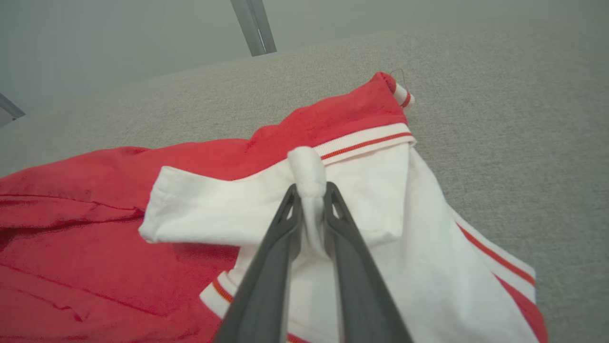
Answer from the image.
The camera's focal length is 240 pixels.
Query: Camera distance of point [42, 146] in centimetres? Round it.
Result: 28 centimetres
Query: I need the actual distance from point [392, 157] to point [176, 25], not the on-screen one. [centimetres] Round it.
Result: 65 centimetres
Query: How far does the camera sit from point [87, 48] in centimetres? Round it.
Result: 59 centimetres
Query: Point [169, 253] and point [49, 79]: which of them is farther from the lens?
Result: point [49, 79]
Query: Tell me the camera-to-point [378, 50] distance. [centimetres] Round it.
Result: 26 centimetres
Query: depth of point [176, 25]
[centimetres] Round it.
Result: 55 centimetres
